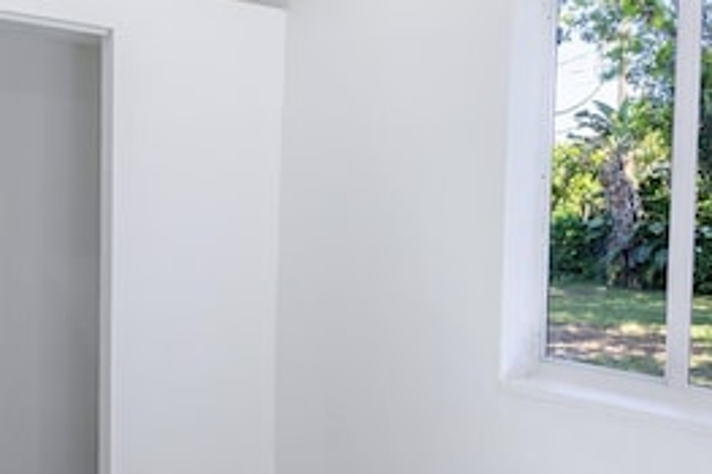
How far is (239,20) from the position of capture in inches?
131

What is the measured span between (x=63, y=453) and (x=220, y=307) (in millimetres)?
1111

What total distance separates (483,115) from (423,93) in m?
0.28

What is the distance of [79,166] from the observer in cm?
362

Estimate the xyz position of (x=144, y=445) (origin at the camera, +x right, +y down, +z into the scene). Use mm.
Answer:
(-827, 810, 3092)

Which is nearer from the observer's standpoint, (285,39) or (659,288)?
(659,288)

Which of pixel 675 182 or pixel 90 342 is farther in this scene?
pixel 90 342

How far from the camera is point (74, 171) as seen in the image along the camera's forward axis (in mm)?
3604

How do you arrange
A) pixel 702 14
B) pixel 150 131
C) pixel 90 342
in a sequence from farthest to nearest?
1. pixel 90 342
2. pixel 150 131
3. pixel 702 14

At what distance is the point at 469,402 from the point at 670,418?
2.21 feet

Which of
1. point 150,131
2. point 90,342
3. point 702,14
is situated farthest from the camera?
point 90,342

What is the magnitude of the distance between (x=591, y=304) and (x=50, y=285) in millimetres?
2321

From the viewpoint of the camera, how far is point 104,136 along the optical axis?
2968 millimetres

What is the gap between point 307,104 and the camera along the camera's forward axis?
3.36 meters

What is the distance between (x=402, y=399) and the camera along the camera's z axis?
2.96m

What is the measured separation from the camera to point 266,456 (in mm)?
3491

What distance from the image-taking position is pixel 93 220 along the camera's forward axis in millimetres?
3702

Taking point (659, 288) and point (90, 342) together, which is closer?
point (659, 288)

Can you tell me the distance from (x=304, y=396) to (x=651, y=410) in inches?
58.6

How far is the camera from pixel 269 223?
3481mm

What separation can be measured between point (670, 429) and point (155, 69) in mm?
2114

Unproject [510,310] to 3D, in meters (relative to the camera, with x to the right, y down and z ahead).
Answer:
(0.47, 0.23, 2.65)

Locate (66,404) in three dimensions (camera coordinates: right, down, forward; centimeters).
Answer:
(-135, 78, 365)
